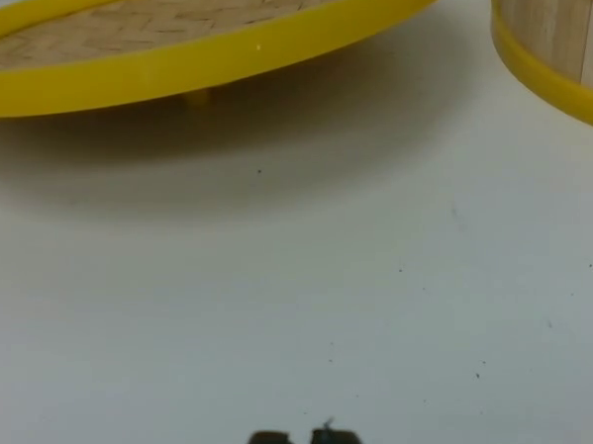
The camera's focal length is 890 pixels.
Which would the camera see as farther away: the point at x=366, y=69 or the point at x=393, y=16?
the point at x=366, y=69
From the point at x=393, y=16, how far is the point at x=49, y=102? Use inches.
5.1 in
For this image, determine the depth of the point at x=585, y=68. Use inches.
15.3 in
